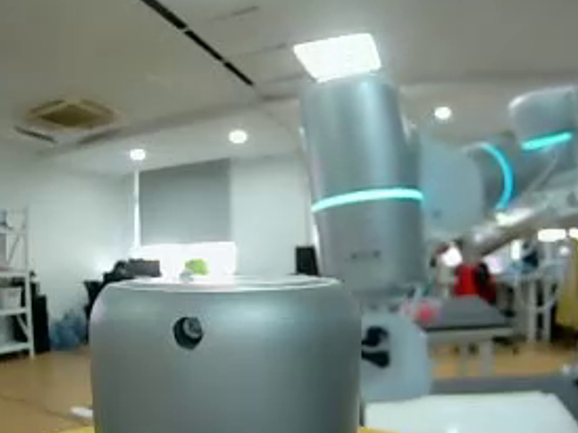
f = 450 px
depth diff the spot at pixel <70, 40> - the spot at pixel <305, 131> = 2.34 metres
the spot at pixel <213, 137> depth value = 5.00 metres
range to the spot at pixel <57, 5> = 2.28 metres
